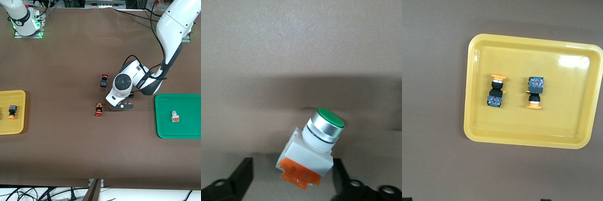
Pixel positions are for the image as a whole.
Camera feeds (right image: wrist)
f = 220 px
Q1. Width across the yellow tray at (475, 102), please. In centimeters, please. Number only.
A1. 33.7

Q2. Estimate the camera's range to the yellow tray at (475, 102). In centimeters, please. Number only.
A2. 56.6

